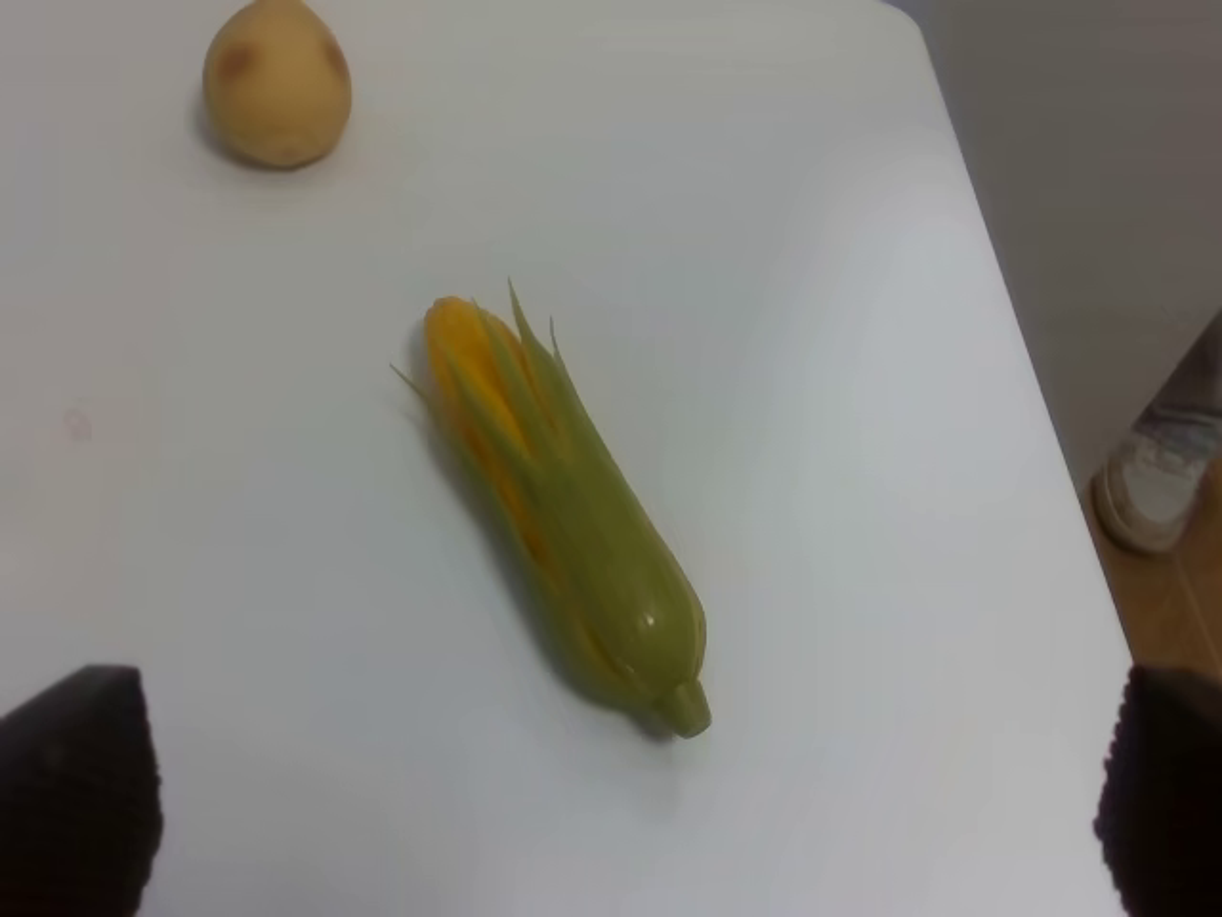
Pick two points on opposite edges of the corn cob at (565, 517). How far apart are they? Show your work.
Actual size ≈ 4.6 cm
Opposite edges: (513, 548), (627, 483)
Apparent size = √((627 - 513)² + (548 - 483)²) = 131 px
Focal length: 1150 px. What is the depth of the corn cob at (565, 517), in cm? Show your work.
Depth = focal length × actual size / apparent size = 1150 × 4.6 / 131 = 40.4 cm
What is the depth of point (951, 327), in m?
0.50
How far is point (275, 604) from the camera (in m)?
0.40
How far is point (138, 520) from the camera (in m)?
0.41
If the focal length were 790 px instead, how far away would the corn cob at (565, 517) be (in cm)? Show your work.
Depth = focal length × actual size / apparent size = 790 × 4.6 / 131 = 27.7 cm
